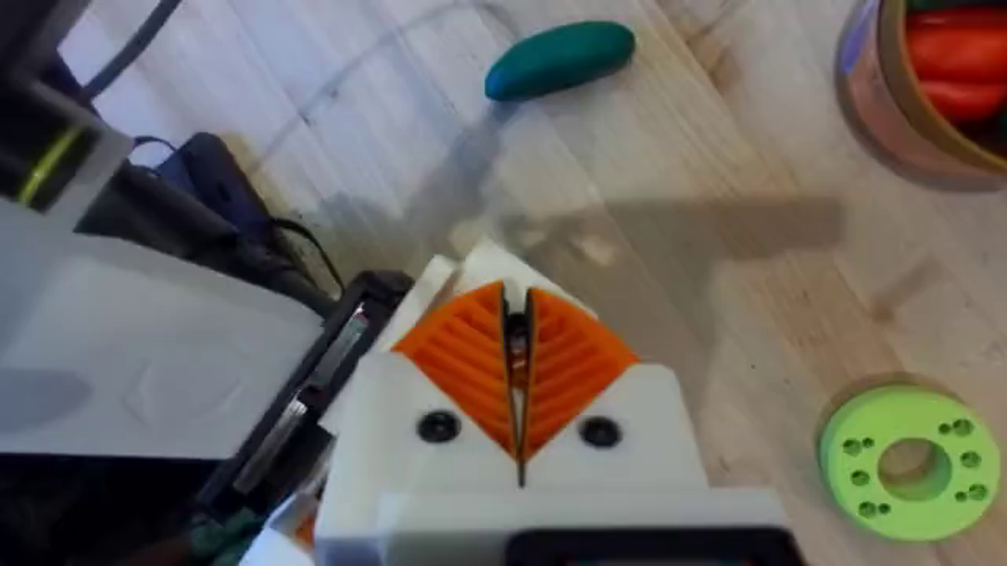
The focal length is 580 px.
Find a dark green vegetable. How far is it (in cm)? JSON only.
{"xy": [560, 58], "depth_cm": 32.8}
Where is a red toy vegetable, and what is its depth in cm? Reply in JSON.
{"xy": [952, 46], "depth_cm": 26.8}
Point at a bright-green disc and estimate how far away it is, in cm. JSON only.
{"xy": [903, 456], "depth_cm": 34.5}
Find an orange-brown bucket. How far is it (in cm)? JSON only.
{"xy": [874, 109], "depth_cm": 28.8}
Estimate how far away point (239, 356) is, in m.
0.171
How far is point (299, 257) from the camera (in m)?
0.405
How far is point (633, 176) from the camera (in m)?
0.360
